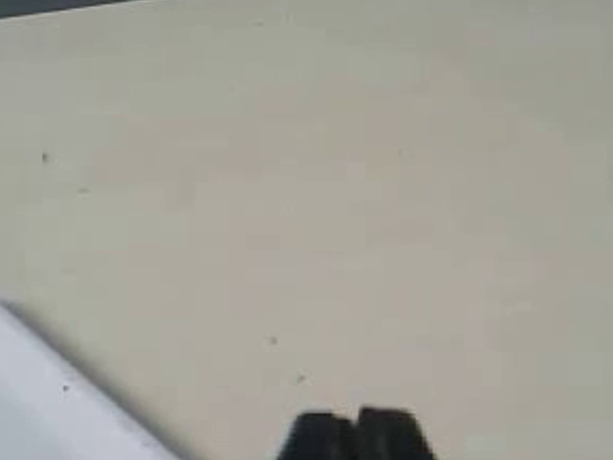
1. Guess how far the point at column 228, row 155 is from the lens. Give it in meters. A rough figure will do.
Approximately 0.51 meters
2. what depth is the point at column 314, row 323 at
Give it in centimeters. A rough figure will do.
Approximately 40 centimeters
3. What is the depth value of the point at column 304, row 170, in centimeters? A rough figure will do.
Approximately 49 centimeters
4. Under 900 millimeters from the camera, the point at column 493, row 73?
Yes
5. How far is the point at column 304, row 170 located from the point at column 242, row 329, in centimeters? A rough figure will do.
Approximately 11 centimeters
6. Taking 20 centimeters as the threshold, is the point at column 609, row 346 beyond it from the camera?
Yes
